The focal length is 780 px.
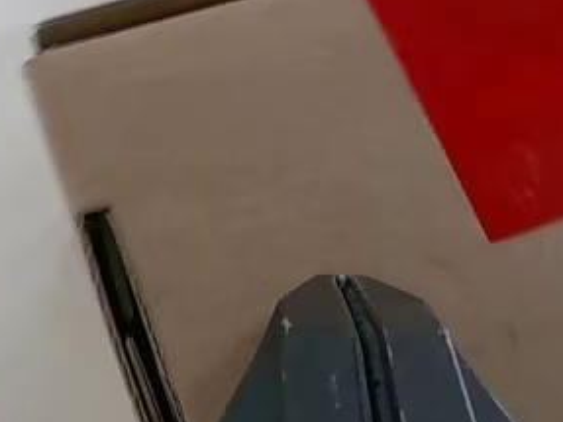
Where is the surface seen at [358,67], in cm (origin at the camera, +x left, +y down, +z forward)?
(-1.1, -2.1, 11.4)

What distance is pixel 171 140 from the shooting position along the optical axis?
10.9 centimetres

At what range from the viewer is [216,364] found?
0.098 meters

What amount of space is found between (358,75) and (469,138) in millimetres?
18

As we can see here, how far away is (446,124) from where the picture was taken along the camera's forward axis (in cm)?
11.2

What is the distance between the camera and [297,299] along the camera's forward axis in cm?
8.5

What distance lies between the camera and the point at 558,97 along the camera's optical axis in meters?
0.115

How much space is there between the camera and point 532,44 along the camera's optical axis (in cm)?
11.8

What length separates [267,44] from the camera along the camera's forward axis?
0.115 metres

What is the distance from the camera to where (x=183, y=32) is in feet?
0.376

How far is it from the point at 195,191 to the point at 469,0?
2.03 inches

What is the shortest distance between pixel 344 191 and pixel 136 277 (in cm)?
3.0

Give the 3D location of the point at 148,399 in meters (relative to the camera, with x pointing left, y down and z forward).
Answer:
(0.017, 0.024, 0.097)

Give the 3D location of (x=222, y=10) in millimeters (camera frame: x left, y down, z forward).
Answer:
(9, -30, 116)

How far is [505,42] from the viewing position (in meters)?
0.118
